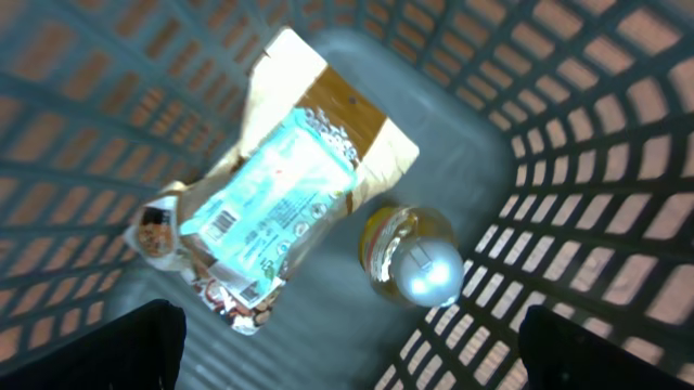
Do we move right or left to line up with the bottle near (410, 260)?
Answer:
right
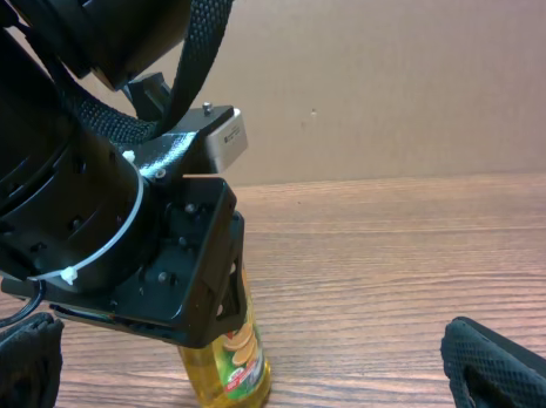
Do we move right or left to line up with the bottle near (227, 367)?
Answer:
left
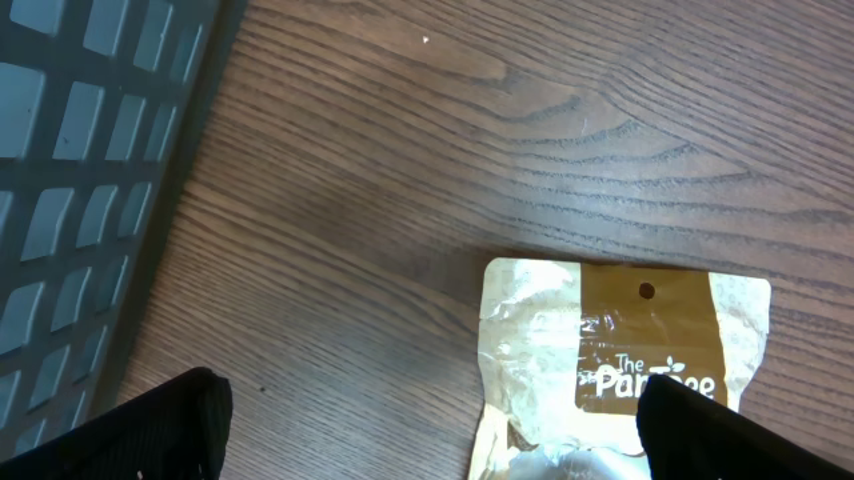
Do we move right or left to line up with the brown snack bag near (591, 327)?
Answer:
right
